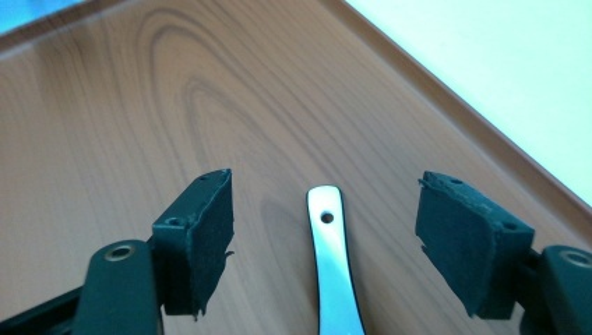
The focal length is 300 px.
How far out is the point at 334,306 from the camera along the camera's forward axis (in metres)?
0.122

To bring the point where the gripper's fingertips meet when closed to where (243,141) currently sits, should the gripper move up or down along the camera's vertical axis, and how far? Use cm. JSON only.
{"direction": "up", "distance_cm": 2.2}

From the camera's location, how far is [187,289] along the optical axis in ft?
0.221

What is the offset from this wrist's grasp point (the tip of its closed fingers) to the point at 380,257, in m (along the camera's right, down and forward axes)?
(0.030, 0.035, 0.027)

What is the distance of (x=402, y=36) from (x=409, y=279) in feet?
0.528

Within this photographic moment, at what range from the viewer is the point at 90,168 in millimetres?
181

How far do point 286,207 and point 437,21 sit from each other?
17.2 cm

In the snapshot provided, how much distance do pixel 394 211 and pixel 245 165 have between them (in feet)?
0.272

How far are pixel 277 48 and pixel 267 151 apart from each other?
84 millimetres

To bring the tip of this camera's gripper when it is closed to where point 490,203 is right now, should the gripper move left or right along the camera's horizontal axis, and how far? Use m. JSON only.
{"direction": "right", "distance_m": 0.039}

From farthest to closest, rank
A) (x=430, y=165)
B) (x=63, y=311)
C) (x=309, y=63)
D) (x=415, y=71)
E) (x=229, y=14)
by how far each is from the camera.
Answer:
(x=229, y=14) > (x=309, y=63) > (x=415, y=71) > (x=430, y=165) > (x=63, y=311)

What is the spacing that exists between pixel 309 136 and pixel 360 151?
31mm

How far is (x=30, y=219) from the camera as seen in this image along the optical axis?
0.168 meters

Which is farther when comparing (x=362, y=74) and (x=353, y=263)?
(x=362, y=74)

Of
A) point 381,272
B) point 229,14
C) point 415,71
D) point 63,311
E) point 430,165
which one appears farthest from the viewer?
point 229,14

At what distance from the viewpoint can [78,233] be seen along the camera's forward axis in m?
0.161

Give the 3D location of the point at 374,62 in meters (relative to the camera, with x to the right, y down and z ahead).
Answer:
(0.051, -0.068, 0.196)

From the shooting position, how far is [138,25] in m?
0.242

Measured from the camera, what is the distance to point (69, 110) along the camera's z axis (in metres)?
0.205

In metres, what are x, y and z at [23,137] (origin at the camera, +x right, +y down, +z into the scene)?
(-0.179, -0.020, 0.198)

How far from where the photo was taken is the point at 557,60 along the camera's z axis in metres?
0.186

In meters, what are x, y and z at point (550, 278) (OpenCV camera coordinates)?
(0.048, 0.021, 0.057)

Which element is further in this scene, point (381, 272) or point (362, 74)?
point (362, 74)

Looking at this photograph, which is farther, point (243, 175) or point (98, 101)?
point (98, 101)

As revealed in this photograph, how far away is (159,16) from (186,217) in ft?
0.779

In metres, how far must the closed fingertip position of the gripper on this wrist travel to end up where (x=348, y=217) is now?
0.045

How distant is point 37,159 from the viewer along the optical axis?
188 mm
